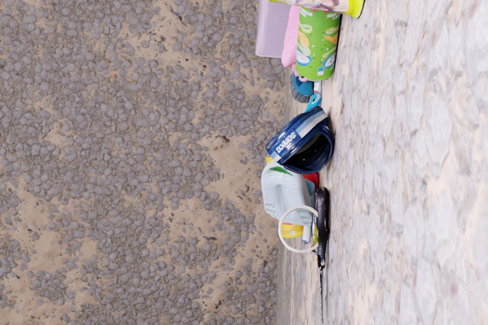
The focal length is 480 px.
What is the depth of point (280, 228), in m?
0.876
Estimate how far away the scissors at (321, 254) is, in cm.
84.0
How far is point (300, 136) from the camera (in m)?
0.765
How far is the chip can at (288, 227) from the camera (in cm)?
118.1
